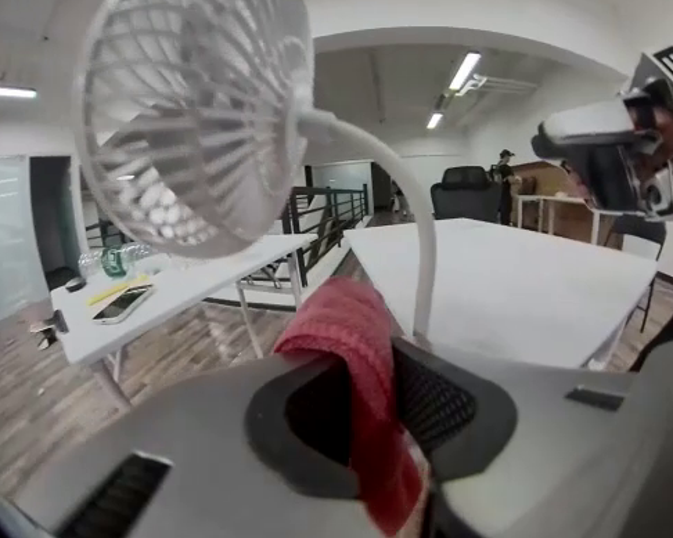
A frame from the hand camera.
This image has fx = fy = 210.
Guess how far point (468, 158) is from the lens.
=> 4.35 metres
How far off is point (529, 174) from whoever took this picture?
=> 2.63 metres
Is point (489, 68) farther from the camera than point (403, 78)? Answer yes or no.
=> No
